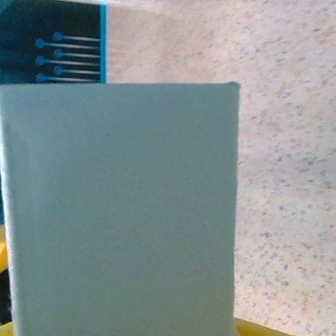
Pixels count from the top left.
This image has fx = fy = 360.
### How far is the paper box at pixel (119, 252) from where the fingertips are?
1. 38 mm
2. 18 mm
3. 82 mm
1

